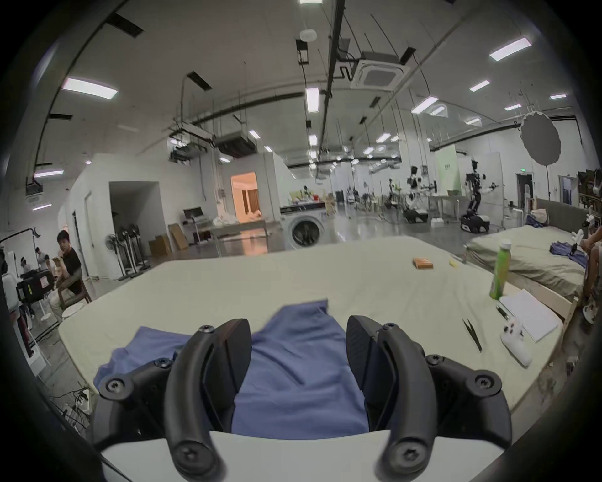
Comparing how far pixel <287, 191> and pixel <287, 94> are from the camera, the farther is pixel <287, 191>.
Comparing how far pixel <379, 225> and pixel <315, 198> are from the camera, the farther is pixel <379, 225>.
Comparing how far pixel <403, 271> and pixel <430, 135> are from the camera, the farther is pixel <430, 135>.
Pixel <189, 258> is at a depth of 3.84 metres.
